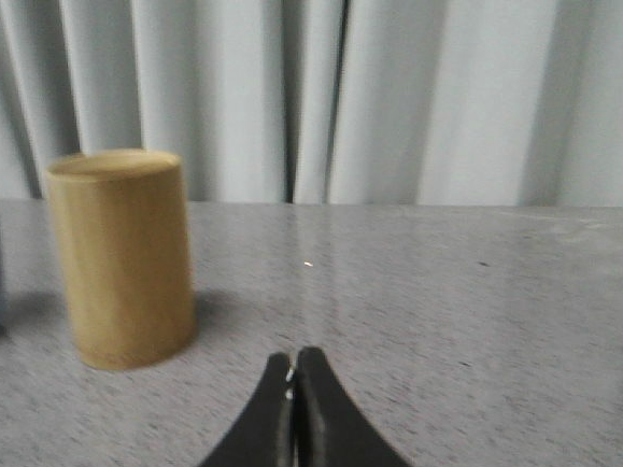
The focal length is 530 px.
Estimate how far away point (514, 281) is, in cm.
45.6
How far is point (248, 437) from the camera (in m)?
0.079
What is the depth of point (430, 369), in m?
0.335
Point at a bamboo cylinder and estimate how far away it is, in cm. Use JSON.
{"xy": [117, 207], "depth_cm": 29.8}
